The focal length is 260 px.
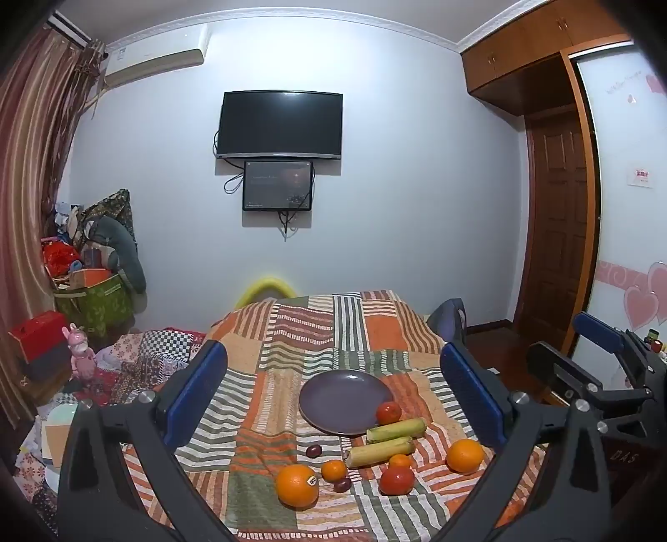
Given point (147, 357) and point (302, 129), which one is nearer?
point (147, 357)

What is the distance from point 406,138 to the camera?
149.9 centimetres

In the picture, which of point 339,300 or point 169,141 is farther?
point 169,141

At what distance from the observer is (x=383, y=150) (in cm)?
148.9

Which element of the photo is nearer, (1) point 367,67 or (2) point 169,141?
(2) point 169,141

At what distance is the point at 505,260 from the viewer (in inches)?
73.99

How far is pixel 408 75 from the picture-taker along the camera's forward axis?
139.9 cm

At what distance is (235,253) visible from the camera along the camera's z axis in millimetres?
1444

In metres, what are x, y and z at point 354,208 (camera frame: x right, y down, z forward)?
(0.127, -0.372, 1.531)

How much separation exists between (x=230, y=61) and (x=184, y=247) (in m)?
1.260

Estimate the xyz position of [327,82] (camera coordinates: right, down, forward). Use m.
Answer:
(-0.040, -1.196, 1.323)

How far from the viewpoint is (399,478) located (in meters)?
0.245

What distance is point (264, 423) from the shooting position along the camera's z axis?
1.330 ft

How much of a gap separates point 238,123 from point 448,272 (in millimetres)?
1721

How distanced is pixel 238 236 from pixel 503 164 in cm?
213.4

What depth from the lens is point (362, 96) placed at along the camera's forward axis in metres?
1.385

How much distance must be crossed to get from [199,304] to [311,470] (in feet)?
4.756
